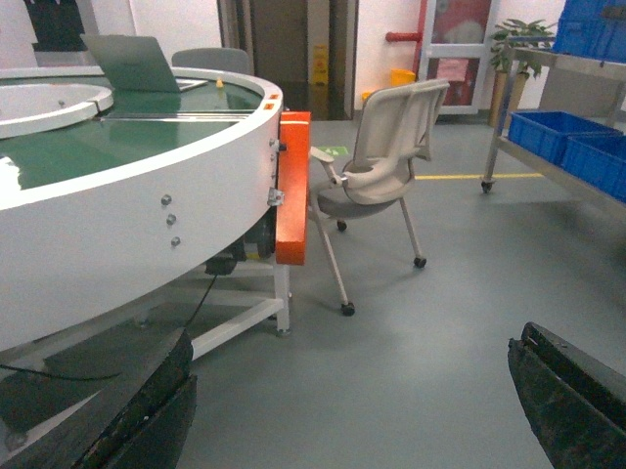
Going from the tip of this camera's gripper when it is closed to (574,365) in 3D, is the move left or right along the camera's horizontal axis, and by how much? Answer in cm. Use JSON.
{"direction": "right", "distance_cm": 4.3}

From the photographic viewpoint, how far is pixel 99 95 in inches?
49.18

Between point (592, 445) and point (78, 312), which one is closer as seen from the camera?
point (592, 445)

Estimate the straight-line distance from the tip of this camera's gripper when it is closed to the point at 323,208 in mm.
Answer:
1432

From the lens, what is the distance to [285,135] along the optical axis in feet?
3.580

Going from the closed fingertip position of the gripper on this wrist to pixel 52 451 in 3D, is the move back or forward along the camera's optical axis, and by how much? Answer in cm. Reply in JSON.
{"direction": "back", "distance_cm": 3.9}

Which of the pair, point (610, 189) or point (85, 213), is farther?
point (610, 189)

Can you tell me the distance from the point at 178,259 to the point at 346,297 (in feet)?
3.336

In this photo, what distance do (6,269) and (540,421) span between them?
0.716 metres

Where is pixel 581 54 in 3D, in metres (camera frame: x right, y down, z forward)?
(1.284, -0.959, 1.965)

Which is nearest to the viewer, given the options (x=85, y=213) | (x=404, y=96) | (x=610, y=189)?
(x=85, y=213)

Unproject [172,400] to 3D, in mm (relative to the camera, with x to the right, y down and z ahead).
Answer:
(-34, 35, 89)

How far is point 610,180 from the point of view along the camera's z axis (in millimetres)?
1694

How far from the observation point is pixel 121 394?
0.073m

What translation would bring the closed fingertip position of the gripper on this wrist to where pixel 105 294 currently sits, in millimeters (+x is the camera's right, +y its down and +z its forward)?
(-393, 64, 595)

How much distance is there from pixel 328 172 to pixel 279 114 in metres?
0.313

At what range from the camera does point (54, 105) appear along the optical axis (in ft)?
4.411

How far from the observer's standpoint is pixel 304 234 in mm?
1108

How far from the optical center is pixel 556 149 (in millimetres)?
2003

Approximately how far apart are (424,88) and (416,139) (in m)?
0.219

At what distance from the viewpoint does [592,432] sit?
77mm

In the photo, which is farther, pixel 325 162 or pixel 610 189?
pixel 610 189

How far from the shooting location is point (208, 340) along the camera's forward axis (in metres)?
1.258

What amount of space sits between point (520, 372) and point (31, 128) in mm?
1251

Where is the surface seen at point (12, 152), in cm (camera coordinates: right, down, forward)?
(-70.5, -21.1, 89.2)

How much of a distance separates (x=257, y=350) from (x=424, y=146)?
98.1 cm

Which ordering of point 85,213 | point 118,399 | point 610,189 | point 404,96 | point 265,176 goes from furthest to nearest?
point 610,189 > point 404,96 > point 265,176 > point 85,213 > point 118,399
